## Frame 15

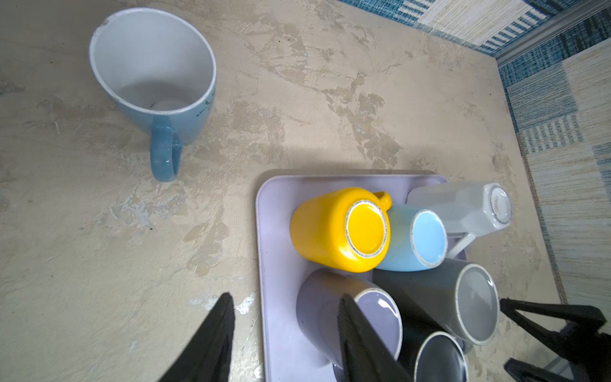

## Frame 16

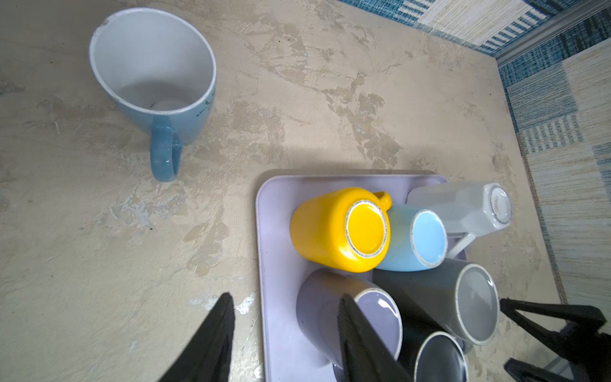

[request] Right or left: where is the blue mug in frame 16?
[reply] right
